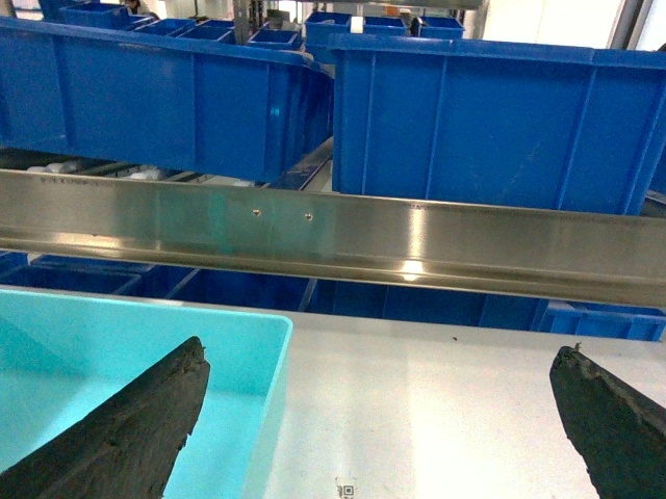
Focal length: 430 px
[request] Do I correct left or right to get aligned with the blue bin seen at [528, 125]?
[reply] right
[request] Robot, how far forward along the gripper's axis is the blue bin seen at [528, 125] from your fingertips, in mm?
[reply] 347mm
